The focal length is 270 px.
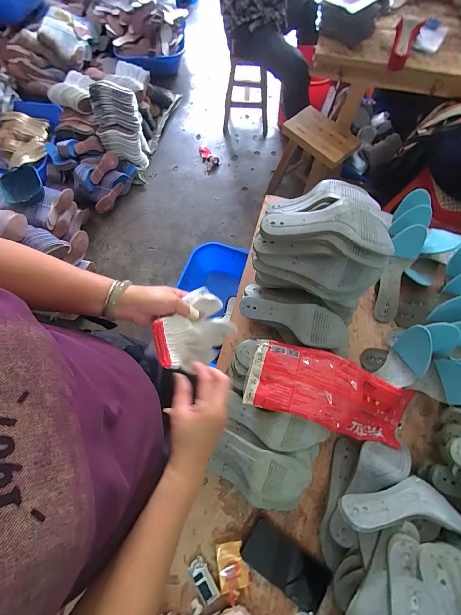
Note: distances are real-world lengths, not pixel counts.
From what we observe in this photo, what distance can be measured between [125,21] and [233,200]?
5.163ft

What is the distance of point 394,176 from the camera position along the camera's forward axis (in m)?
1.311

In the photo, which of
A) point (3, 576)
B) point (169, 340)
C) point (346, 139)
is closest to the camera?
point (3, 576)

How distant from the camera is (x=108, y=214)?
65.08 inches

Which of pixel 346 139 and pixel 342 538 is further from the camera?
pixel 346 139

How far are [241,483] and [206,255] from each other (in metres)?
1.085

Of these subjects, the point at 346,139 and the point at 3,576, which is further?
the point at 346,139

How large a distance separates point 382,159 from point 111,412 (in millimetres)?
1848

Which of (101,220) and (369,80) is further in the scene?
(101,220)

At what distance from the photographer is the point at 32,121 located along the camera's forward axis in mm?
1727

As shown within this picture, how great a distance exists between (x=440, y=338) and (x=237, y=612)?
2.076 feet

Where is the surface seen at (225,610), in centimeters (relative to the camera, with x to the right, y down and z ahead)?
(-1.1, 55.9, 51.3)

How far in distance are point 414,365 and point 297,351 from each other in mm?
240

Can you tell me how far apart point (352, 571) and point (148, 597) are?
0.378 metres

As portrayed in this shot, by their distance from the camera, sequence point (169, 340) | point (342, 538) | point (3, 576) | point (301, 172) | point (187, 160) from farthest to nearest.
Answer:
point (187, 160) > point (301, 172) > point (342, 538) > point (169, 340) > point (3, 576)

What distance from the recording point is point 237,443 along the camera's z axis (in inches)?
21.34

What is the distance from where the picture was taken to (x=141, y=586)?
0.939 feet

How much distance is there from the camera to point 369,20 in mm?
1003

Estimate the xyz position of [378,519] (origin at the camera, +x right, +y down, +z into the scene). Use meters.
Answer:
(0.240, 0.345, 0.456)

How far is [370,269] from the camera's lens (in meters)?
0.515

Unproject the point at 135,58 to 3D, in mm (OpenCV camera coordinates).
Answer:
(-687, -1799, 1933)

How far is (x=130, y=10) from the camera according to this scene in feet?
6.117

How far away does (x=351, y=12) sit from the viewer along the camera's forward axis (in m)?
1.027
